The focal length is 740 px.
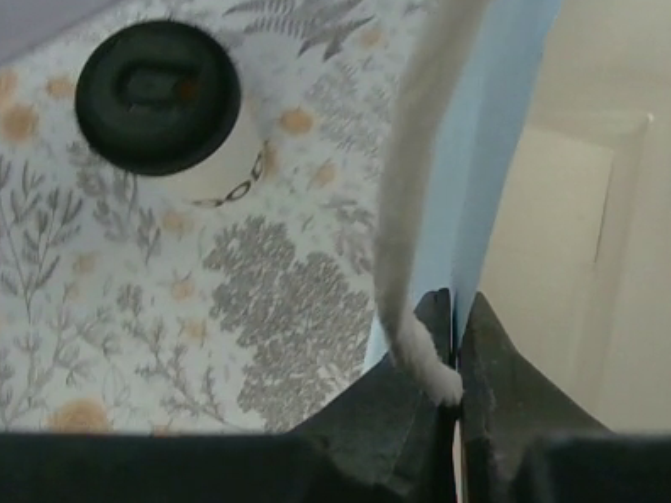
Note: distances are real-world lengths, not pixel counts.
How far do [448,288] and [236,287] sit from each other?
37.6 centimetres

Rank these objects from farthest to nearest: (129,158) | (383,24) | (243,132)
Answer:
(383,24)
(243,132)
(129,158)

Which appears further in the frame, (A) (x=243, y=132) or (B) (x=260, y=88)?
(B) (x=260, y=88)

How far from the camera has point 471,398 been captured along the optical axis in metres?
0.09

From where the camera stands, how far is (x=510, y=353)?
105mm

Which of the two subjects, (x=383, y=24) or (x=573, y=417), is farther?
(x=383, y=24)

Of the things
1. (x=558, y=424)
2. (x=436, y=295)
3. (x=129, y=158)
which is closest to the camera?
(x=558, y=424)

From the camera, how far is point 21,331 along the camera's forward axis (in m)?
0.51

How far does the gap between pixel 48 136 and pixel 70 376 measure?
6.67 inches

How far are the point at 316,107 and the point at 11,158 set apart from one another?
21.3 centimetres

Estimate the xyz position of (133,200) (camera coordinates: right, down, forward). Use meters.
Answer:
(-0.133, -0.035, 0.522)

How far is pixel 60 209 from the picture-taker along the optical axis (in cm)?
52.9

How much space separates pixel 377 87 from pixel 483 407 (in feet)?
1.47

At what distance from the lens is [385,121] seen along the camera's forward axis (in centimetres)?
50.3

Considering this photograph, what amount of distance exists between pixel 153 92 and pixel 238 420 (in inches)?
7.97

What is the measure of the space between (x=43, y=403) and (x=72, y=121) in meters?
0.19

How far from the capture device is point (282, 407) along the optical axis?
467 mm

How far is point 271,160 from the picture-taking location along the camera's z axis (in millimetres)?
512

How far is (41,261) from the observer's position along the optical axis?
1.708 ft

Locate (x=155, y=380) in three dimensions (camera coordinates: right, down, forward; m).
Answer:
(-0.109, 0.080, 0.487)

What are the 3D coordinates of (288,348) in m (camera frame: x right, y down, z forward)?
(-0.027, 0.060, 0.476)

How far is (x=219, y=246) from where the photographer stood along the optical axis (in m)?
0.50

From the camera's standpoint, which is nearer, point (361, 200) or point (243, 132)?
point (243, 132)
